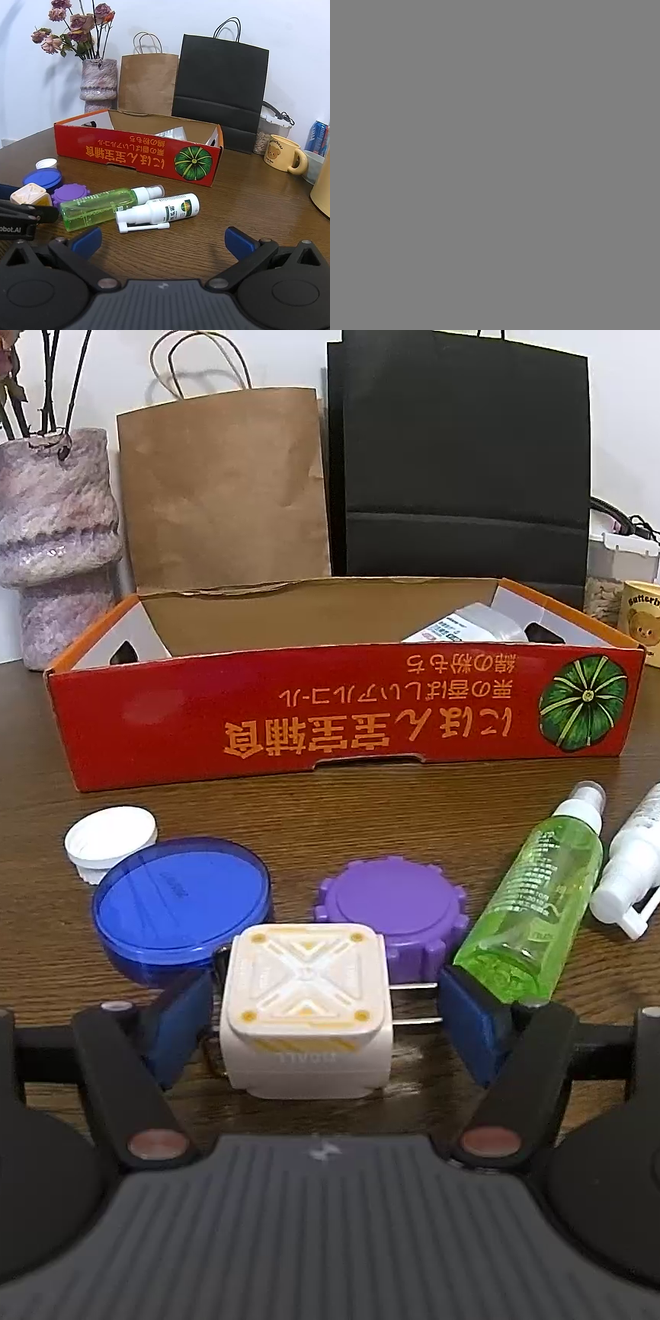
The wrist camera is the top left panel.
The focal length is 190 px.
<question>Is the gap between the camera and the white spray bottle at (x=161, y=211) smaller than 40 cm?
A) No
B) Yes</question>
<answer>B</answer>
